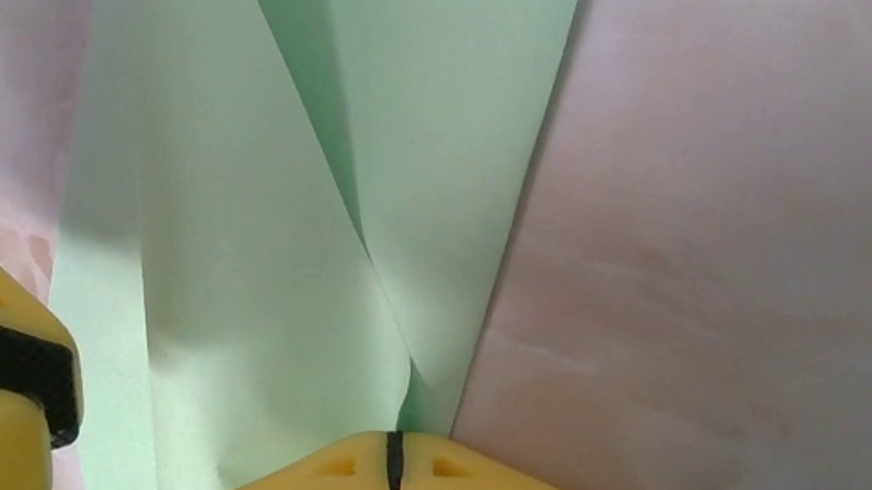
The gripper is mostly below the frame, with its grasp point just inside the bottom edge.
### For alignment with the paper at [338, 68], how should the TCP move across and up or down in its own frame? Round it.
The in-plane displacement from the gripper axis to the paper at [338, 68] amounts to 1 centimetre left and 5 centimetres up.

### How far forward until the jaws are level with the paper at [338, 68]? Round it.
Along the gripper's pointing direction, the paper at [338, 68] lies ahead of the fingertips by 3 centimetres.

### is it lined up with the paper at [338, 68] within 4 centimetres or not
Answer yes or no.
no

